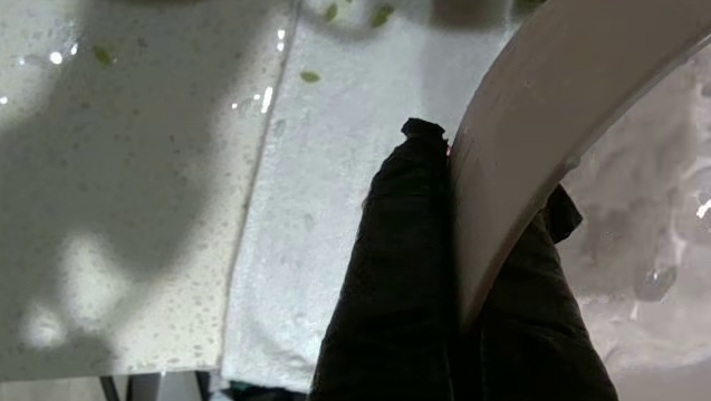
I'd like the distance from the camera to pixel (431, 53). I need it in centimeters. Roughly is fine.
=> 35 centimeters from the camera.
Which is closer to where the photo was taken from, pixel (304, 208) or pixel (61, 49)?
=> Pixel (61, 49), it seems.
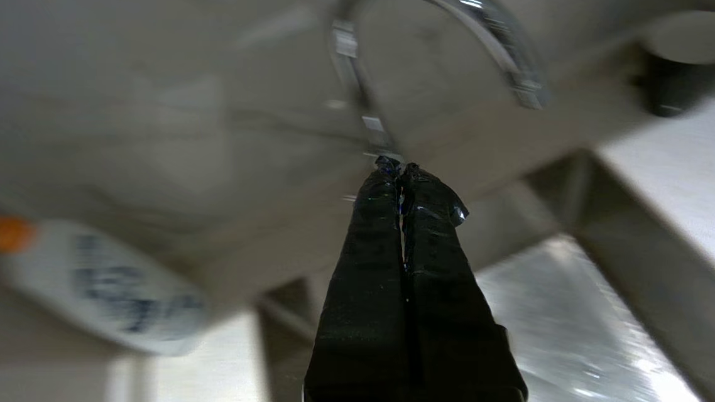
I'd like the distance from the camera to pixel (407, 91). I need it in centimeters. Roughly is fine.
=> 52 centimeters from the camera.
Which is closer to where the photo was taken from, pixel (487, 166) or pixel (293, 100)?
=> Pixel (293, 100), it seems.
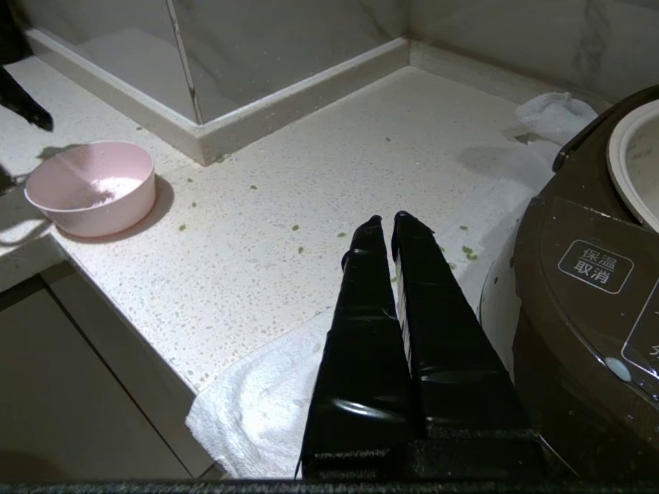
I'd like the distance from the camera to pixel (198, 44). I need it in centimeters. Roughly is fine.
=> 48 centimeters from the camera.
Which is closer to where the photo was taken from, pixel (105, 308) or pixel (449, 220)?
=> Pixel (449, 220), it seems.
